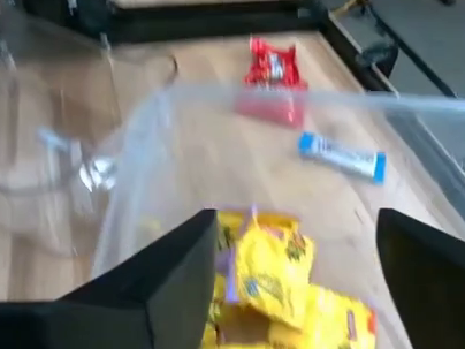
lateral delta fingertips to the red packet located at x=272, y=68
6 millimeters left

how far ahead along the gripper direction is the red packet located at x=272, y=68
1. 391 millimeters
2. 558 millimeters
1

